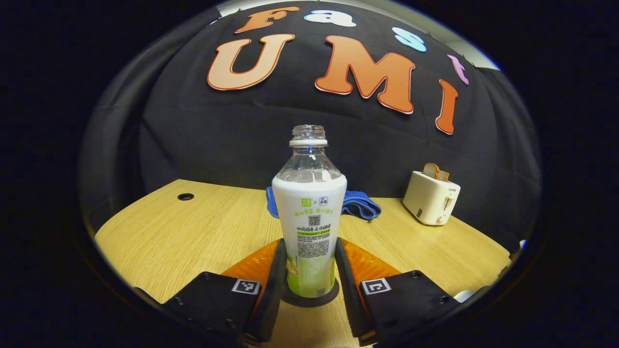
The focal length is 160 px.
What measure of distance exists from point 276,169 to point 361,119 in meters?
0.308

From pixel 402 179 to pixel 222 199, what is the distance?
2.073 feet

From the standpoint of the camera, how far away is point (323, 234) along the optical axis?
0.100m

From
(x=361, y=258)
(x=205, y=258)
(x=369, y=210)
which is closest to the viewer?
(x=361, y=258)

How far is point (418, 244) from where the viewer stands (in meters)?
0.271

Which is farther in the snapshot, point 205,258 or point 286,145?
point 286,145

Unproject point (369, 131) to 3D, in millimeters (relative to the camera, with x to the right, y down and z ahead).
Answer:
(183, -154, 426)

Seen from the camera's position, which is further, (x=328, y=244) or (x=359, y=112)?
(x=359, y=112)

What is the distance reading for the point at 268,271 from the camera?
0.084m

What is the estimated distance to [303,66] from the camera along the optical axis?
1.115 feet

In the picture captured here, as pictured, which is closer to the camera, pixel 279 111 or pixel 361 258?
pixel 361 258

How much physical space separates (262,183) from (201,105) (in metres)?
0.365

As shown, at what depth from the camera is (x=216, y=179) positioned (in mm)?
457

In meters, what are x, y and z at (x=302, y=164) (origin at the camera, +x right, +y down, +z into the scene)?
(-0.004, -0.009, 0.101)

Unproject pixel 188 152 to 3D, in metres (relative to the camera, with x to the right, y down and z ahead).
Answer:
(-0.409, -0.091, 0.406)

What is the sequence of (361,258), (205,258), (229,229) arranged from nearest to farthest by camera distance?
(361,258), (205,258), (229,229)

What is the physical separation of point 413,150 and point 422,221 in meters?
0.290

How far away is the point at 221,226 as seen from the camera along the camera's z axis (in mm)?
280

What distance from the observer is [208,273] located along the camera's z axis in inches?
2.45

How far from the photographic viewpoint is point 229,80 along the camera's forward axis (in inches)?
13.23

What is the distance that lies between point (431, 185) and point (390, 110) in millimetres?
295

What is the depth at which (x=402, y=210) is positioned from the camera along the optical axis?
466 millimetres

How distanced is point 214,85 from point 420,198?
2.553 feet
